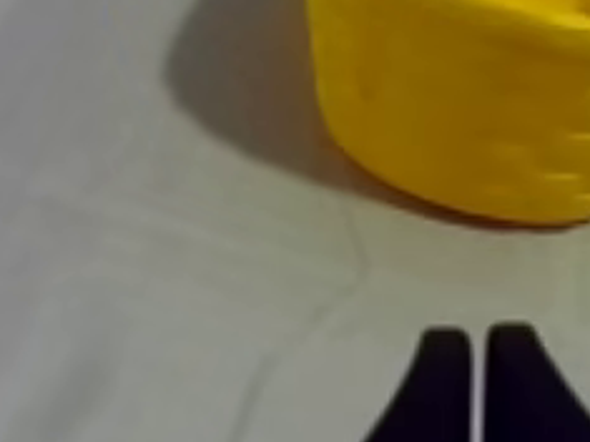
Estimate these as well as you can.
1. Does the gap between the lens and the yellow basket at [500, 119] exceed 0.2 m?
Yes
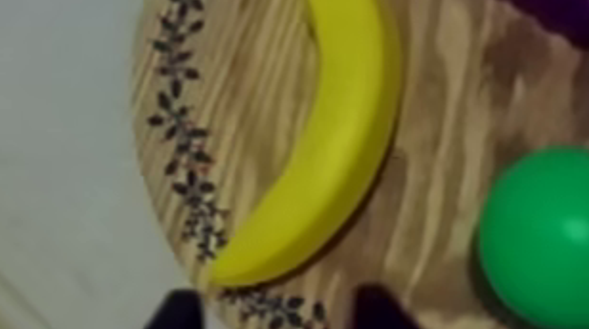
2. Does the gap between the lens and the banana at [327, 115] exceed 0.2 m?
Yes
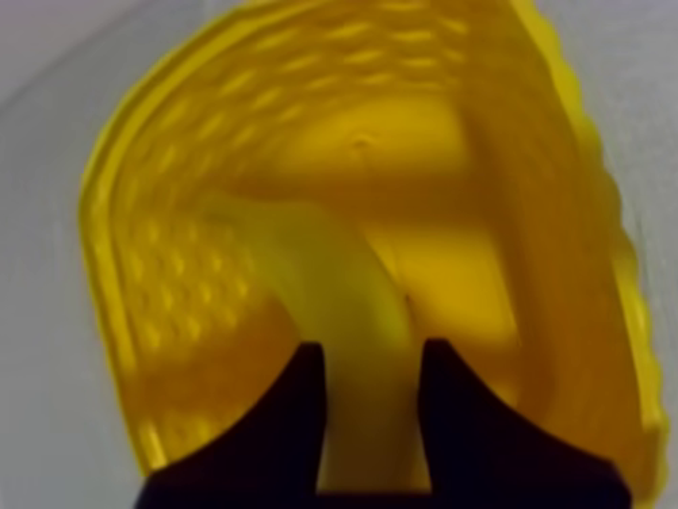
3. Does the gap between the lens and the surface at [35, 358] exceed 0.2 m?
Yes
